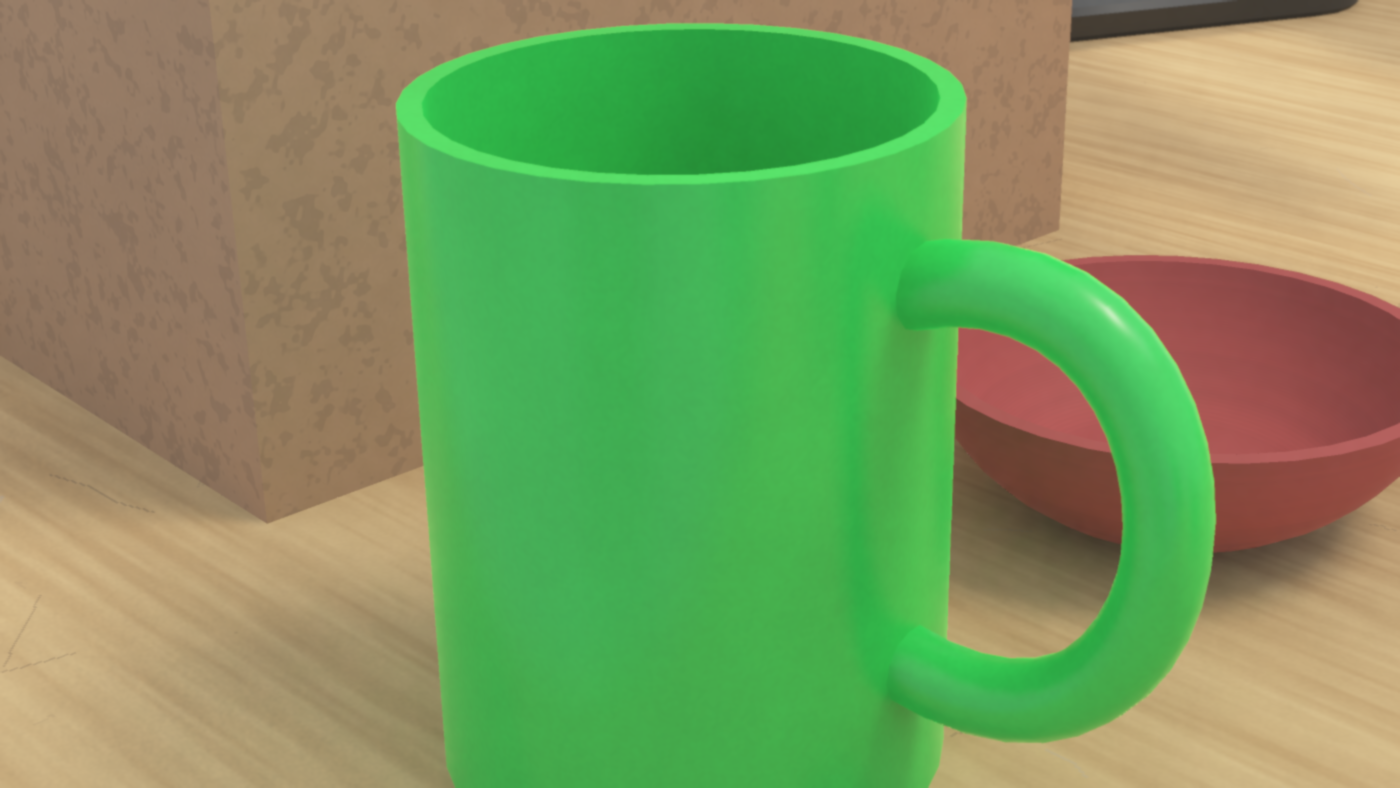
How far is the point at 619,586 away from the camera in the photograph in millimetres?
241

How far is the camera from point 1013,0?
432 millimetres

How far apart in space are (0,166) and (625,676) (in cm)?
19.6

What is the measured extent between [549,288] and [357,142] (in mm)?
116

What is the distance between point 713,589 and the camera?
240 mm

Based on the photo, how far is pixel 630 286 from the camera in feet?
0.741

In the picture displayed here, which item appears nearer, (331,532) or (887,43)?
(331,532)

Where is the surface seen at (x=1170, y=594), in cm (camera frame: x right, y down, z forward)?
(5.1, 2.2, 22.9)

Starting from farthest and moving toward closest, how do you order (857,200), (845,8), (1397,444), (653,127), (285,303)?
(845,8) → (285,303) → (1397,444) → (653,127) → (857,200)

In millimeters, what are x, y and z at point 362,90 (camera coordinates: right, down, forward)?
(-53, -47, 332)

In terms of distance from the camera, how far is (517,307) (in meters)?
0.232

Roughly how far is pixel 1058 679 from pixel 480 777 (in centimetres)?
7.4

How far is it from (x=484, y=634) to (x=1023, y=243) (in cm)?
23.3

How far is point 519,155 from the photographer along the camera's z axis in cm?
27.7

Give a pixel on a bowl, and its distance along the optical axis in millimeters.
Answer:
[1242, 382], 366 millimeters

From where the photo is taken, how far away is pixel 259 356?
33.4 centimetres

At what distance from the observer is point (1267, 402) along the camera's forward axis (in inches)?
14.26

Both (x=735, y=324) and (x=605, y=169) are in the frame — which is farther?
(x=605, y=169)
